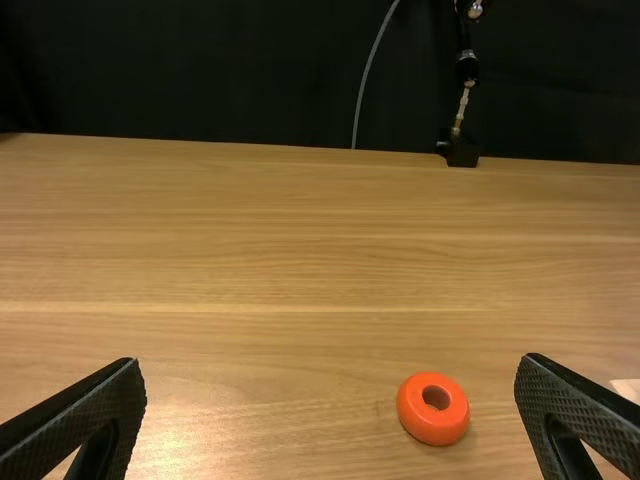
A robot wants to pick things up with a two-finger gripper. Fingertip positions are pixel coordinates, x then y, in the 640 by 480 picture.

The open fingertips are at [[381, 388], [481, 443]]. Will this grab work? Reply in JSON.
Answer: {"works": true}

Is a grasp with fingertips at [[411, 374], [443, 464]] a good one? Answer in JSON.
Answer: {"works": true}

